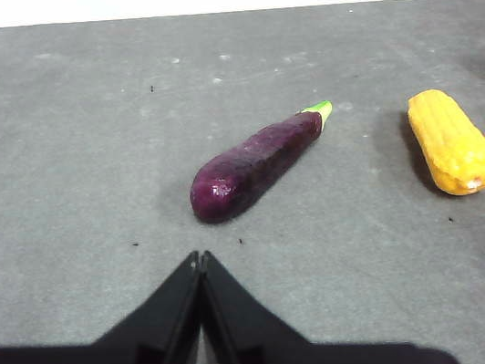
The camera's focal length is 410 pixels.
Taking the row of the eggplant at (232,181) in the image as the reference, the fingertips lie below it.
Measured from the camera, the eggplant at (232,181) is 0.273 m away.
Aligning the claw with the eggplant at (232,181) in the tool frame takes 0.022 m to the right and 0.024 m down.
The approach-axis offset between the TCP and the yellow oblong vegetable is 0.173 m.
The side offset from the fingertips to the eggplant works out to 0.022 m to the right.
